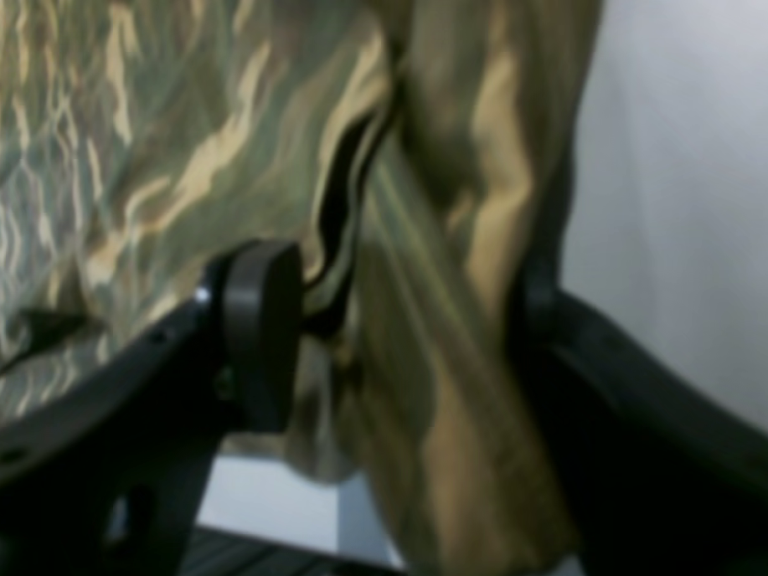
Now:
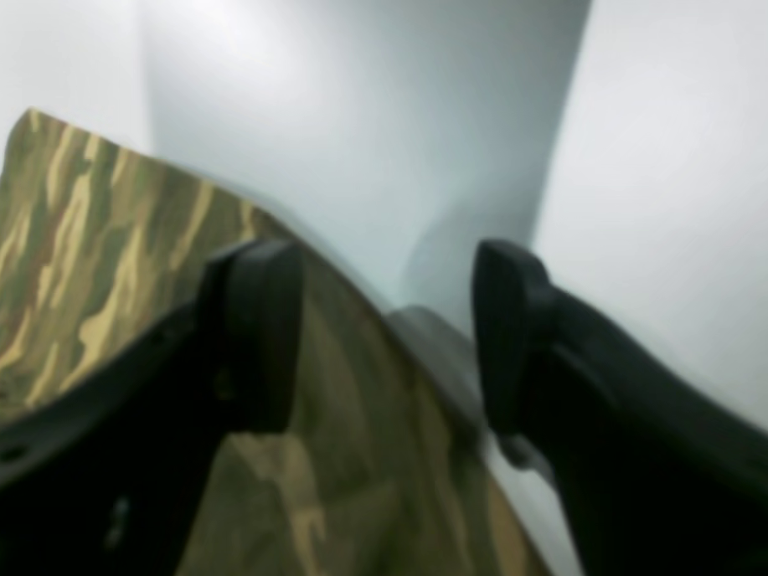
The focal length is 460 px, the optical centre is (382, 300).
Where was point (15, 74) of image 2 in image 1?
out of view
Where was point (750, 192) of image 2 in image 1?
out of view
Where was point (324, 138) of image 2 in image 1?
out of view
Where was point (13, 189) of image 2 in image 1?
out of view
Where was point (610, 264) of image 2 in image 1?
out of view
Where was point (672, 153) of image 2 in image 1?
out of view
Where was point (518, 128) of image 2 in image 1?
out of view
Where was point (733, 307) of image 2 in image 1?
out of view
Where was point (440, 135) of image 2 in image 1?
out of view
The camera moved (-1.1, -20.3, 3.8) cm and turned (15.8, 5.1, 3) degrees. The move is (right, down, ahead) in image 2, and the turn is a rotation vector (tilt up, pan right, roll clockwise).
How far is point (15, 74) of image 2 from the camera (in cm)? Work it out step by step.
In image 1: out of view, so can't triangulate
Depth ~ 33.9 cm
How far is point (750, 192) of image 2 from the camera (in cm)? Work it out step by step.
In image 1: out of view, so can't triangulate
Depth ~ 9.3 cm
